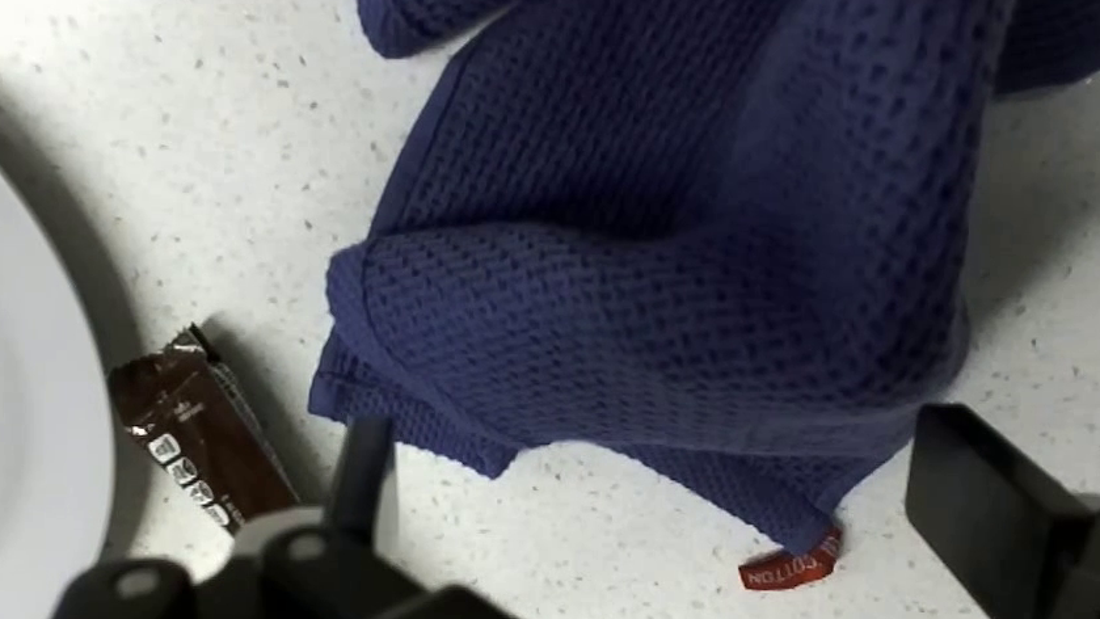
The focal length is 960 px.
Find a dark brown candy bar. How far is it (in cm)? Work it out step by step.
Pixel: (182, 411)
Edge pixels: (158, 464), (250, 411)
Span in pixels = sqrt((250 - 158)^2 + (464 - 411)^2) = 106 px
Actual span: about 3.0 cm
Distance = focal length * actual span / span in pixels = 960 * 3.0 / 106 = 27.2 cm
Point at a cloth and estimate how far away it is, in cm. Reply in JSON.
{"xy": [649, 276], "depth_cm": 19.0}
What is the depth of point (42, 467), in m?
0.308
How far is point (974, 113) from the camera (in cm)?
13.6
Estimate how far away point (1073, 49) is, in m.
0.233
